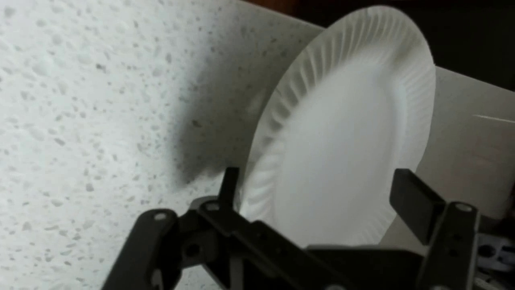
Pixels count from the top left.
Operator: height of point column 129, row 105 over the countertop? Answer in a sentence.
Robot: It's 0.0 cm up.
